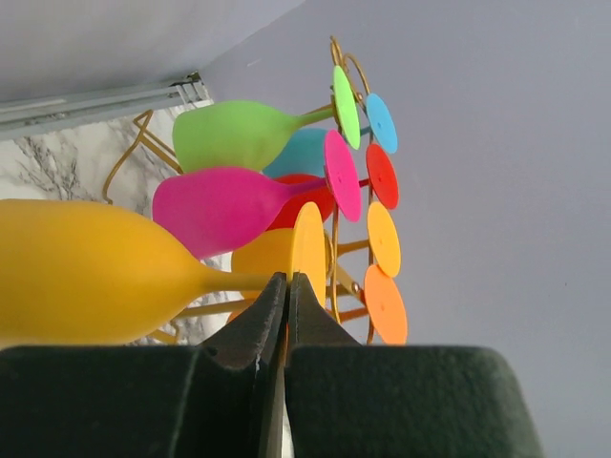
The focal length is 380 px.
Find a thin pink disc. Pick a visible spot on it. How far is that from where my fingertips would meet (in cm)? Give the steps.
Where the fingertips would meet: at (291, 281), depth ~ 14.9 cm
Thin pink disc: at (340, 169), depth ~ 30.1 cm
Forward = object depth - fingertip depth = 30.1 - 14.9 = 15.2 cm
Right of the fingertips ~ 3.2 cm
Down from the fingertips ~ -7.0 cm
Distance = sqrt(forward**2 + right**2 + down**2) = sqrt(15.2**2 + 3.2**2 + (-7.0)**2) = 17.0 cm
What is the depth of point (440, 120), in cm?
59.4
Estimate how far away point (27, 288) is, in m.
0.158
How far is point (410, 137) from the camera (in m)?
0.623
